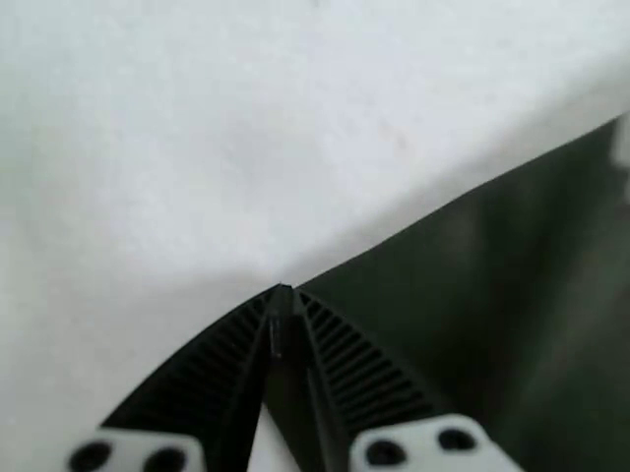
What depth would a depth sensor at the camera report for the surface at (160, 96) in centimeters? Round it.
Answer:
~15 centimeters
What depth would a depth sensor at the camera report for the surface at (314, 251) in centimeters? Round it.
Answer:
~15 centimeters
What depth would a depth sensor at the camera report for the surface at (232, 385) in centimeters? Round it.
Answer:
~9 centimeters
What depth would a depth sensor at the camera report for the surface at (328, 420) in centimeters? Round it.
Answer:
~9 centimeters
What depth would a depth sensor at the camera report for the surface at (274, 330) in centimeters? Round it.
Answer:
~12 centimeters
What depth would a depth sensor at the camera report for the surface at (2, 352) in centimeters? Round it.
Answer:
~16 centimeters
